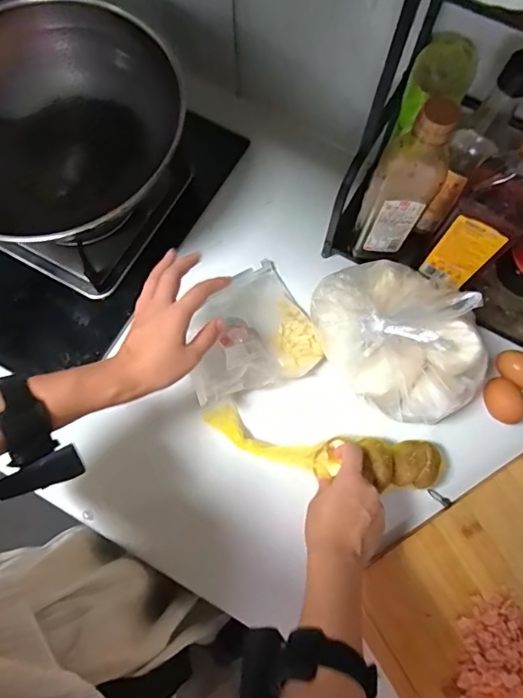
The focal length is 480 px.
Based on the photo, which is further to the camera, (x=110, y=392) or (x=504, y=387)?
(x=504, y=387)

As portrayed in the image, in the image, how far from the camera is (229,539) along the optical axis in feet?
1.755

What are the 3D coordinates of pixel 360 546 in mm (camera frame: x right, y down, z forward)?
(90, 179, 433)

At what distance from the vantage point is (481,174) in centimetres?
45.5

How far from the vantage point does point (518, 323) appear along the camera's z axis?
1.989 ft

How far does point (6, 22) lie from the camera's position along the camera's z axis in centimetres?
56.6

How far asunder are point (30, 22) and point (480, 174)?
0.549 meters

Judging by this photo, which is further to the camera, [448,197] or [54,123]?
[54,123]

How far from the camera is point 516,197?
0.440m

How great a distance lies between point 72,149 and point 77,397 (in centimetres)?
35.3

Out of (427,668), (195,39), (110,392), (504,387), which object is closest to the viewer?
(110,392)

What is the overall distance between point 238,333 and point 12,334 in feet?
0.949

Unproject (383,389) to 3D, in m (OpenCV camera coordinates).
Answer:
(0.137, 0.045, 0.533)

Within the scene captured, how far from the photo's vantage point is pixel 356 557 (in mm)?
424

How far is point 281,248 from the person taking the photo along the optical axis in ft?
2.187

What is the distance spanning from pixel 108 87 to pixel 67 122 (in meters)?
0.068

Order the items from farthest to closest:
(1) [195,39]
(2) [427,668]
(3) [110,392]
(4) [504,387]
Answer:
(1) [195,39], (4) [504,387], (2) [427,668], (3) [110,392]

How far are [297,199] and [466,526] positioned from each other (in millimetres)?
462

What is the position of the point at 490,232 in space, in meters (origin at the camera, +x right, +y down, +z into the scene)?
(0.225, -0.115, 0.470)

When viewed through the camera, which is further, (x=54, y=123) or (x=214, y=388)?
(x=54, y=123)

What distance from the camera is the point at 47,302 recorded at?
617 mm

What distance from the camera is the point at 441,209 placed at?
1.813 ft

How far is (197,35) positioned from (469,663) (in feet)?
2.694
